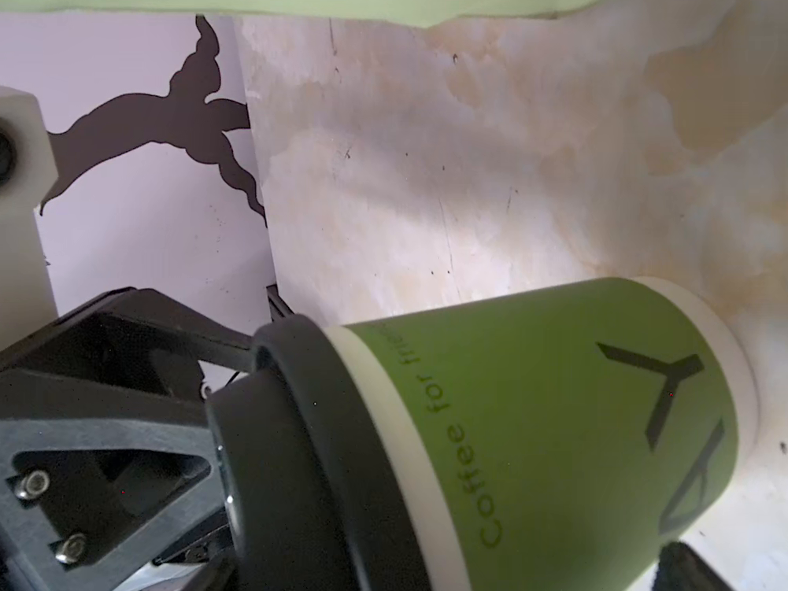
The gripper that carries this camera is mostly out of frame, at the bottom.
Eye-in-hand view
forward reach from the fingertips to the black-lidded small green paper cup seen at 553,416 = 1.6 centimeters
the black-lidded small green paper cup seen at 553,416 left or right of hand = Right
